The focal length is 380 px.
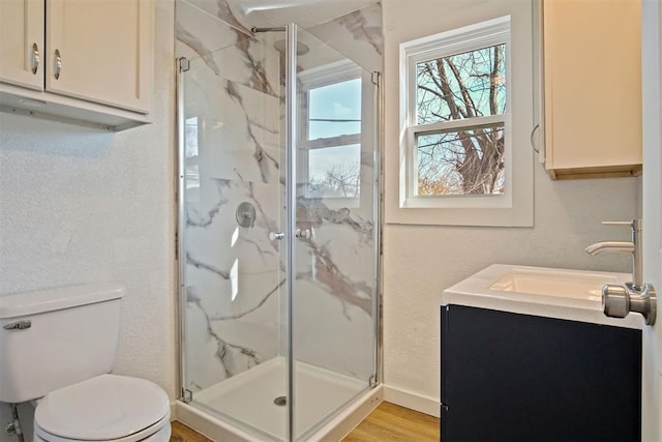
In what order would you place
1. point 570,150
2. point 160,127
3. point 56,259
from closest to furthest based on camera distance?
1. point 570,150
2. point 56,259
3. point 160,127

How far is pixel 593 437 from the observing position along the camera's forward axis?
938 mm

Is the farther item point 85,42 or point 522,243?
point 522,243

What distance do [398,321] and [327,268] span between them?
51 cm

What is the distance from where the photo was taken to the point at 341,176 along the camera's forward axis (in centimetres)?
216

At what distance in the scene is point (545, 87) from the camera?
4.36 feet

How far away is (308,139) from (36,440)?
1.55m

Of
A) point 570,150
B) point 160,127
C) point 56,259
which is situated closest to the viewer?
point 570,150

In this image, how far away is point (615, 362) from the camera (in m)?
0.91

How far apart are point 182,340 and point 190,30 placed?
1663 millimetres

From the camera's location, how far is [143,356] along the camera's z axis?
1860 millimetres

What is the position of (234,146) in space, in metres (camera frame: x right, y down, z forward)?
(-0.57, -0.44, 2.25)

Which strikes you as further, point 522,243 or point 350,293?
point 350,293

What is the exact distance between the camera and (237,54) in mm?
2285

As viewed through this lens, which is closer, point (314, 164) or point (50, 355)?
point (50, 355)

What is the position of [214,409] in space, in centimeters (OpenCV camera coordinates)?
(-59, 95, 194)

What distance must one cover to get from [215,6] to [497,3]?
152 centimetres

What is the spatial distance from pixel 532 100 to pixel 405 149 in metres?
0.68

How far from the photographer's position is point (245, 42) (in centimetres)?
232

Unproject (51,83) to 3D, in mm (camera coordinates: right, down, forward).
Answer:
(-908, -446, 1248)

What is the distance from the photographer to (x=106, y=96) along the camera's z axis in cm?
140

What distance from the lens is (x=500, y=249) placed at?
1858mm

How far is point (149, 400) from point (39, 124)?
1120 millimetres
